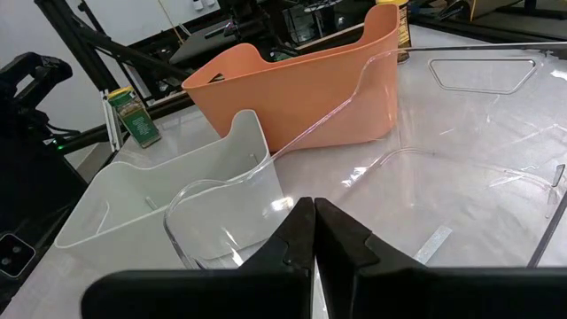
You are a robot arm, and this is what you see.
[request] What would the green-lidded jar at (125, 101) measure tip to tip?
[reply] 4.8 inches.
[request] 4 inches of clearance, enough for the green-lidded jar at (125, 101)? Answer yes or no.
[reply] Yes.
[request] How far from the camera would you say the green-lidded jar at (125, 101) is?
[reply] 21.6 inches.
